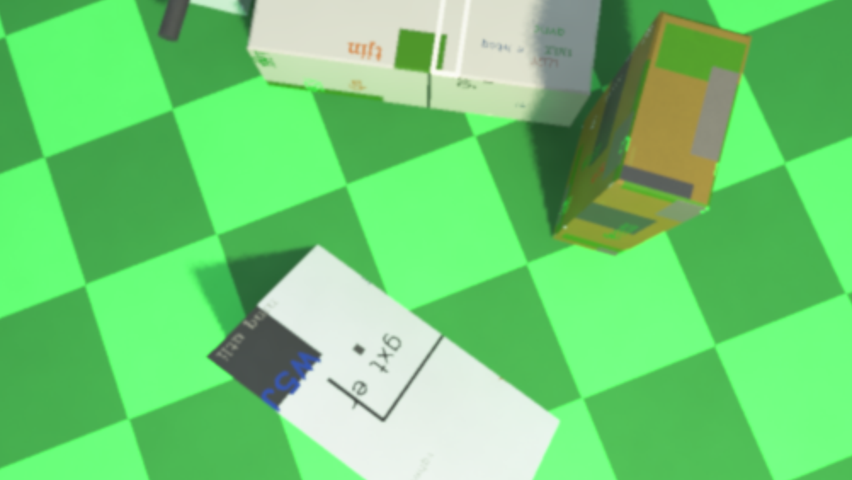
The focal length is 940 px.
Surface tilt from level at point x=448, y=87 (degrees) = 90
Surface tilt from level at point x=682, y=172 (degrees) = 0
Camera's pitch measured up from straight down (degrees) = 7
